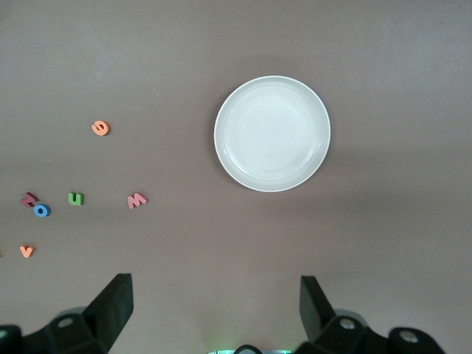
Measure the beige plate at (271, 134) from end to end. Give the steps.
Real span ≈ 19.9 cm
Edges: (272, 76), (272, 192)
Span in the image = 192 - 76 = 116 px
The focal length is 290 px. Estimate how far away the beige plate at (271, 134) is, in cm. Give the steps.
Depth = focal length × real span / span in the image = 290 × 19.9 / 116 = 49.8 cm
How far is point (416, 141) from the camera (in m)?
0.512
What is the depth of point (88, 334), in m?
0.104
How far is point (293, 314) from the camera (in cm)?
62.0
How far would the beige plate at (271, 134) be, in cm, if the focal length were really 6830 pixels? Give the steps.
Depth = focal length × real span / span in the image = 6830 × 19.9 / 116 = 1171.7 cm
